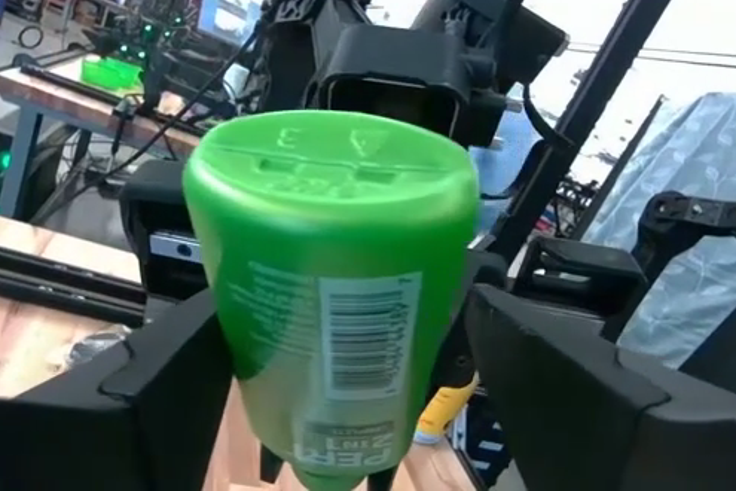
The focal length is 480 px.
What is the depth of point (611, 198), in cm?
269.4
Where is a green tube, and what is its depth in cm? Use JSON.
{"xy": [330, 194], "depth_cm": 6.1}
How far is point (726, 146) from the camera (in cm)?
196.5
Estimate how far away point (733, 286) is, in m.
1.835
